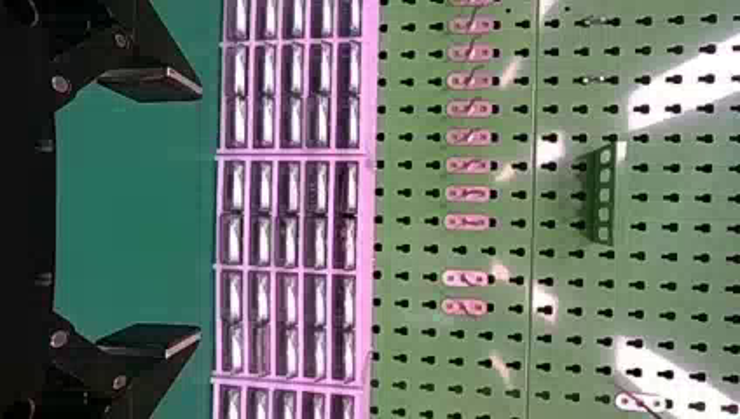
Query: I'd like the distance from the camera to pixel (339, 46). (in cm)
Result: approximately 54.2 cm
Query: Based on this photo, what's the distance between pixel (325, 44) and pixel (180, 295) (cm)?
Result: approximately 39.6 cm
Query: Please compare pixel (412, 98) and pixel (325, 44) and say which is nearer to the camera.
Result: pixel (325, 44)
Query: If you measured straight from pixel (348, 322) to pixel (351, 180) with a ruler, what would you get (cm)?
Result: approximately 20.0 cm
